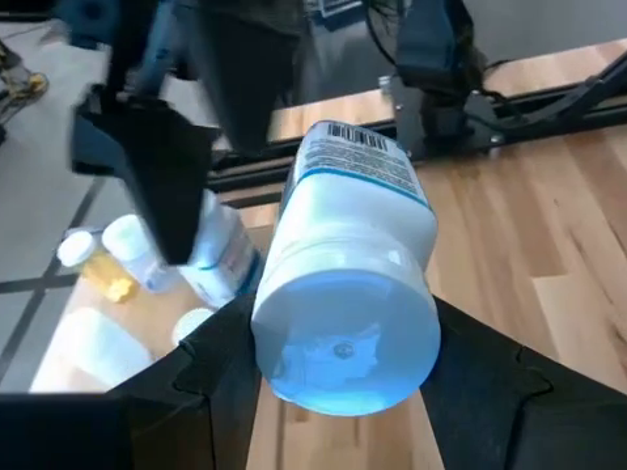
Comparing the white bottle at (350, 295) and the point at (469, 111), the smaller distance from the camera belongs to the white bottle at (350, 295).
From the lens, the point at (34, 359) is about 160 centimetres away.
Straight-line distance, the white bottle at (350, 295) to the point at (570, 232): 44 centimetres.
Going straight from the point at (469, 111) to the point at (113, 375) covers 49 centimetres.
